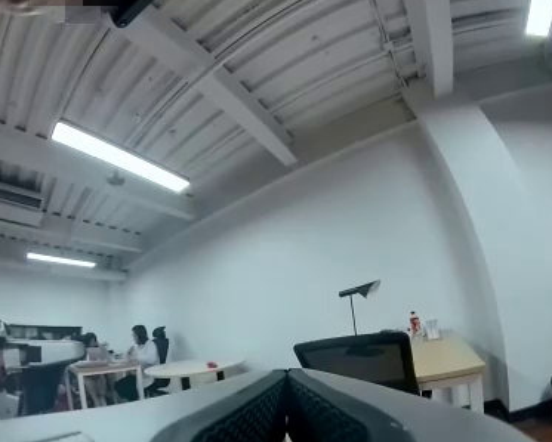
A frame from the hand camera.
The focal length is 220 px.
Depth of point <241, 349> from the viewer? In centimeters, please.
Approximately 233.5 centimeters.
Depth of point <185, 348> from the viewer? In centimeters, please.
Approximately 287.5 centimeters.
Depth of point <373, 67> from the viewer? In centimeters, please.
Approximately 180.2 centimeters.
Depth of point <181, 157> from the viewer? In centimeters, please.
Approximately 258.3 centimeters.
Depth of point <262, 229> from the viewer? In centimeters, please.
Approximately 262.5 centimeters.
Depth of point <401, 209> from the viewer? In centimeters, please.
Approximately 182.4 centimeters.
